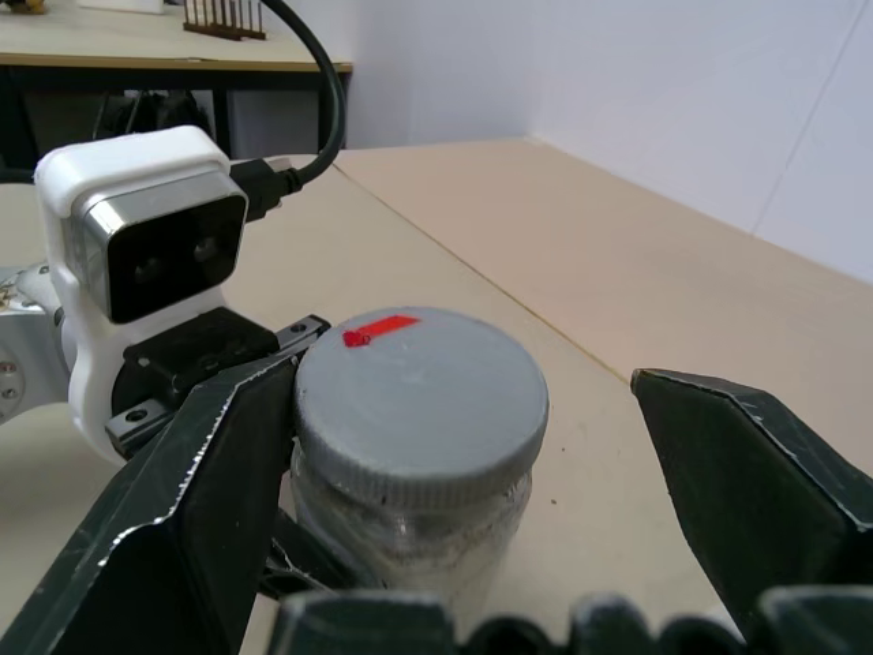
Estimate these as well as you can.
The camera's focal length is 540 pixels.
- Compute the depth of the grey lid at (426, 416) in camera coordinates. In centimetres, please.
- Roughly 8.9 centimetres from the viewpoint.
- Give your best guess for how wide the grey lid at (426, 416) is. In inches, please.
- The grey lid at (426, 416): about 1.7 inches.
